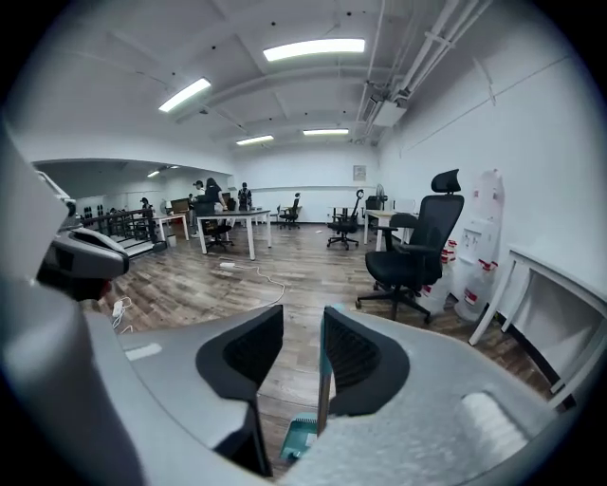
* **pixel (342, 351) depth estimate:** 0.06 metres.
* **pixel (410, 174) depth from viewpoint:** 2.41 metres.
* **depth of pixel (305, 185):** 5.08 metres.
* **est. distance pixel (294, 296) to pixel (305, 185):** 4.51 metres.
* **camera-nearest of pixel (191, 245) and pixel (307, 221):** Pixel (191, 245).
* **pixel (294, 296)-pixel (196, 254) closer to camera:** Pixel (294, 296).
